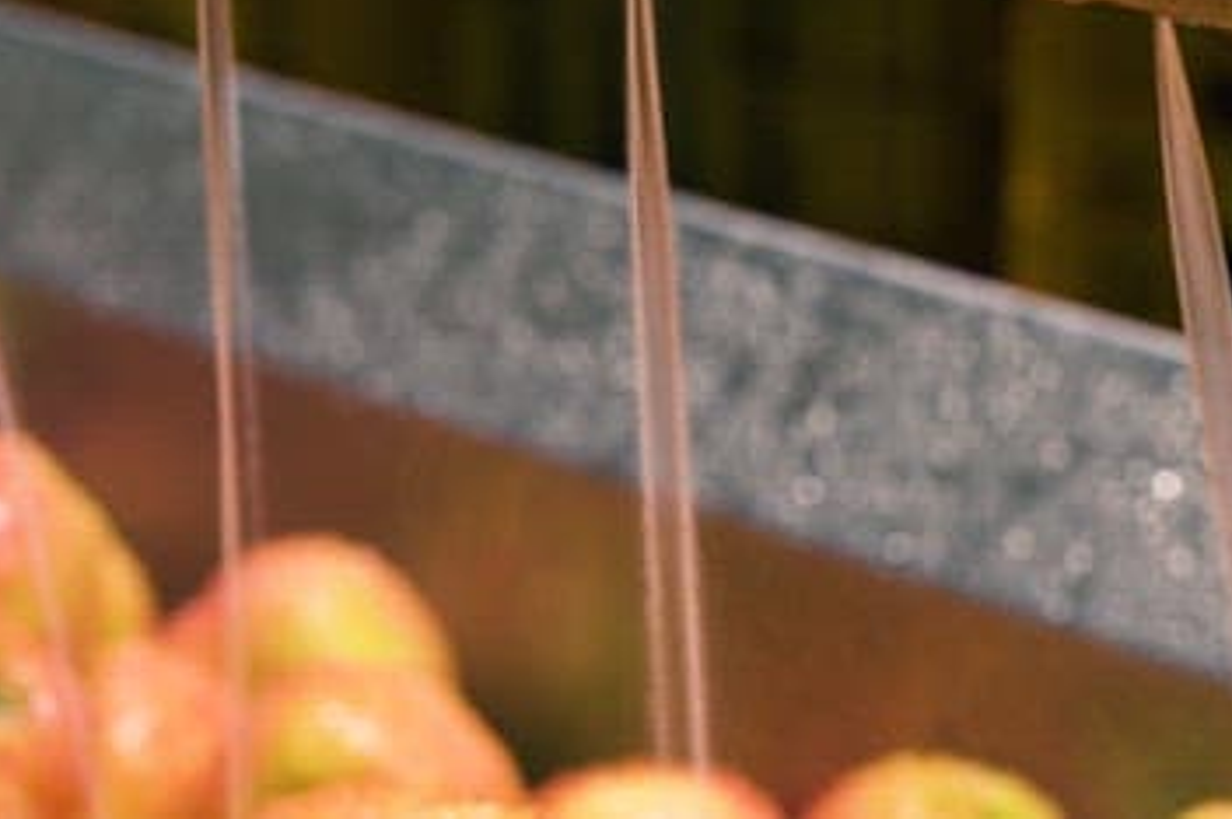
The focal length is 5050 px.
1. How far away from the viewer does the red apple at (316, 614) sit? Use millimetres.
1346 millimetres
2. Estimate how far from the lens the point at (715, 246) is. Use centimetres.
160.5 centimetres
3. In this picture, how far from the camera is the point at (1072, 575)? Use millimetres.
1351 millimetres
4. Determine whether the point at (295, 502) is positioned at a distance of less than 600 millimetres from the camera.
no
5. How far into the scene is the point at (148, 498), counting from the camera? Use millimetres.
1445 millimetres
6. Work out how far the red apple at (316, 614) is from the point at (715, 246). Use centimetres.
29.2 centimetres
